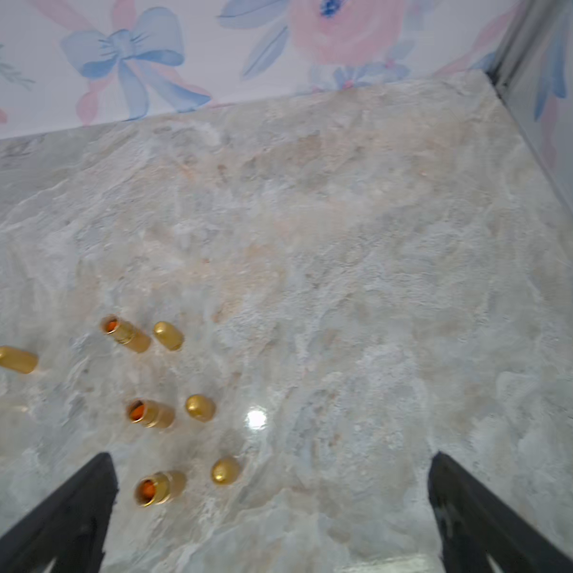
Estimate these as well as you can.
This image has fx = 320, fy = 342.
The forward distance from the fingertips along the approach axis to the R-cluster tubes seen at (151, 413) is 11.8 cm.
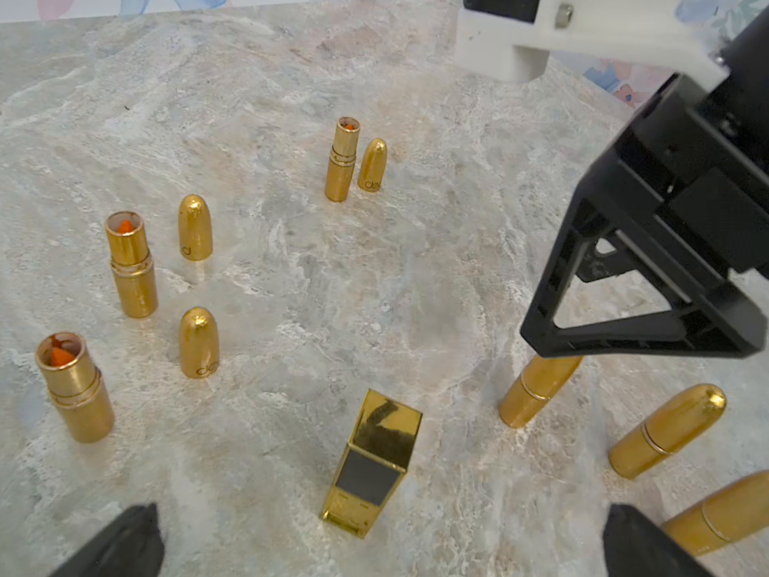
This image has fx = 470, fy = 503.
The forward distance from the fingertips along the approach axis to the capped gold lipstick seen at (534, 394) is 12.9 cm.
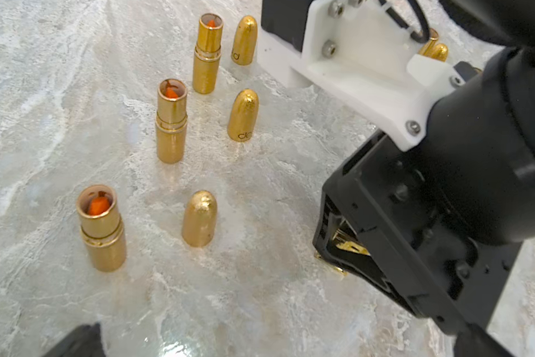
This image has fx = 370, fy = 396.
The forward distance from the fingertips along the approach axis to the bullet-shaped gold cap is 9.8 cm.
